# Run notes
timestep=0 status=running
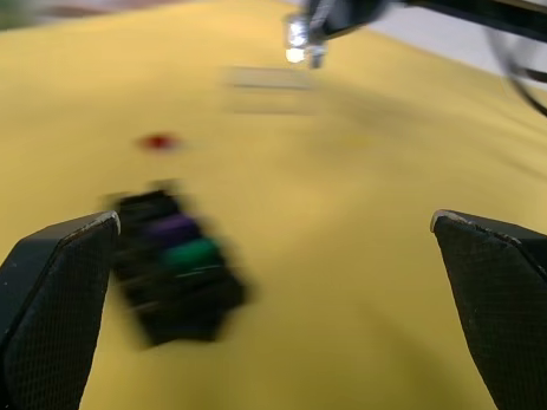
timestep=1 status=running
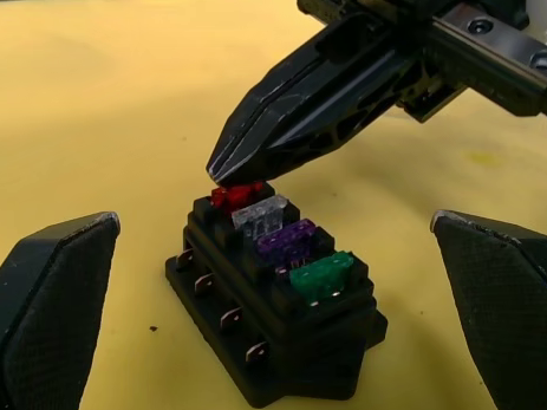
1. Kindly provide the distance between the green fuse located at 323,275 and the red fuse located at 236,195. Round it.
approx 0.04 meters
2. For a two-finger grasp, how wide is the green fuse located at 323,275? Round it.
0.01 meters or so.
